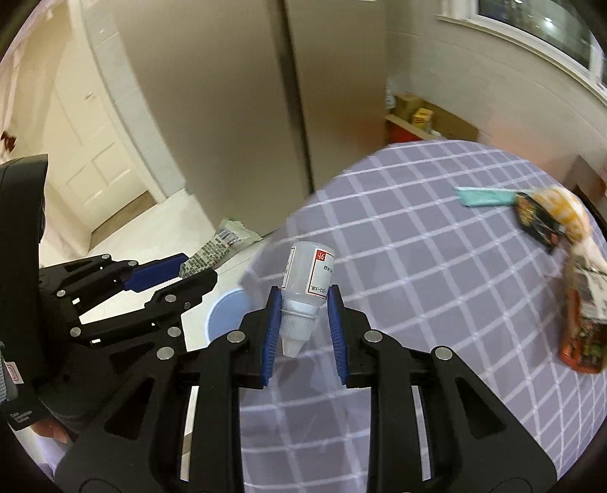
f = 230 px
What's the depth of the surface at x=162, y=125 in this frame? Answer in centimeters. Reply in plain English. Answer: From the viewpoint of this photo, the surface at x=162, y=125 is 52.6 cm away.
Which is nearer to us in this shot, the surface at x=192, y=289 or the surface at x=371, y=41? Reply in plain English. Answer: Looking at the surface at x=192, y=289 and the surface at x=371, y=41, the camera sits closer to the surface at x=192, y=289.
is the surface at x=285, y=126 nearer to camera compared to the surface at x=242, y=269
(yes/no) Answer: yes
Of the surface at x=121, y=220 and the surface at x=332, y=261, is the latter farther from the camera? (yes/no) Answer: no
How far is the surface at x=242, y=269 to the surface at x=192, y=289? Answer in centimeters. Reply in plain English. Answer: The straight-line distance between the surface at x=242, y=269 and the surface at x=192, y=289 is 90.9 cm.
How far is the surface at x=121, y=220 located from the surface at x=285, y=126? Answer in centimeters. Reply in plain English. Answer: Measured in 3D, the distance from the surface at x=121, y=220 to the surface at x=285, y=126 is 147.9 cm.
